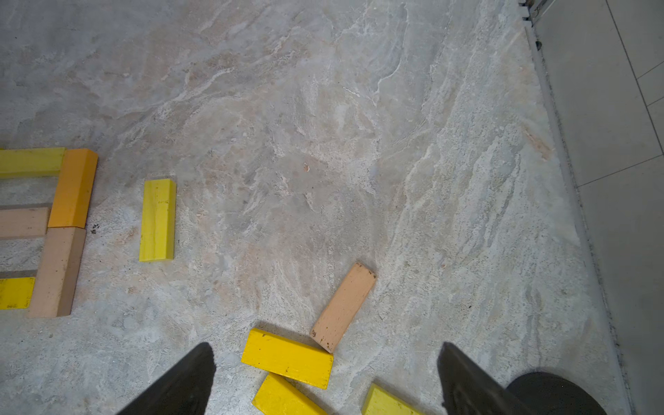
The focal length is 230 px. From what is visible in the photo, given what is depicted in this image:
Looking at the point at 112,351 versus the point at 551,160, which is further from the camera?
the point at 551,160

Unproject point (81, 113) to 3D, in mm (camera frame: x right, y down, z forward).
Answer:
(-329, -137, 319)

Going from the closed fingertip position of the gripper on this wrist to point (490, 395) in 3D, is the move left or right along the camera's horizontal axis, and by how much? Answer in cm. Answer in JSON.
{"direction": "right", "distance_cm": 4.7}

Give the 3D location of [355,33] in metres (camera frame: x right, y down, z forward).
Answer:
(0.052, -0.271, 0.360)

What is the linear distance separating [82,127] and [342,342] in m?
0.427

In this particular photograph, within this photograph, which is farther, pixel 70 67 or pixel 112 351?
pixel 70 67

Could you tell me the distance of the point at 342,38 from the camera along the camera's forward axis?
1.172 ft

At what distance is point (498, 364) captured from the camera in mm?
254

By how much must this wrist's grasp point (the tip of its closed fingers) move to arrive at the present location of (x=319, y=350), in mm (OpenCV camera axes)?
(-3, 77, 150)

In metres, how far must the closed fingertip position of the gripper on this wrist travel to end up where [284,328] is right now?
0.180

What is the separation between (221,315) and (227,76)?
30.4 cm

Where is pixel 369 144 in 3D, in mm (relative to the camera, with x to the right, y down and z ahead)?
(64, -96, 314)

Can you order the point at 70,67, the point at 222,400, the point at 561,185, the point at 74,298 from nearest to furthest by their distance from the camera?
the point at 222,400
the point at 74,298
the point at 561,185
the point at 70,67

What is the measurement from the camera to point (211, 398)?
0.791 ft

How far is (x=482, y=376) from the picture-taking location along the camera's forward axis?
7.3 centimetres

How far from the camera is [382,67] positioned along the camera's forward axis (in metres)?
0.346

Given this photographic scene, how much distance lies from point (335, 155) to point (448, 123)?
167 millimetres

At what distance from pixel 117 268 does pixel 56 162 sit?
0.489ft

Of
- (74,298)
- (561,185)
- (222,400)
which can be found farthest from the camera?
(561,185)

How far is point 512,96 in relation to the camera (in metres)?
0.340

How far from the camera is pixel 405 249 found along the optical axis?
0.924 feet

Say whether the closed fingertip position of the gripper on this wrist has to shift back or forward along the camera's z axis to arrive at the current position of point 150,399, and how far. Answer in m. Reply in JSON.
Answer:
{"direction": "back", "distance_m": 0.029}

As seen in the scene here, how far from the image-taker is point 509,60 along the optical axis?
1.168 ft

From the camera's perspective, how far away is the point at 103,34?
351mm

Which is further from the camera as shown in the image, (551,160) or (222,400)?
(551,160)

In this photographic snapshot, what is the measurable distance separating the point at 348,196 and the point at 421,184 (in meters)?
0.097

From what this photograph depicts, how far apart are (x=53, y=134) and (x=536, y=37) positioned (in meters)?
0.696
